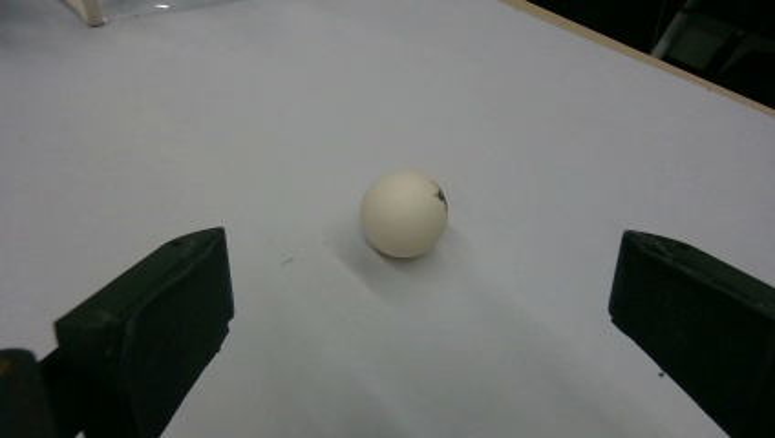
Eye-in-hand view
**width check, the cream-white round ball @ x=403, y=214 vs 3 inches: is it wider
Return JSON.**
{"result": false}

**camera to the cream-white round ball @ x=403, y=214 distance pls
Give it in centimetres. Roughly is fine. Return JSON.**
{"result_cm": 16}

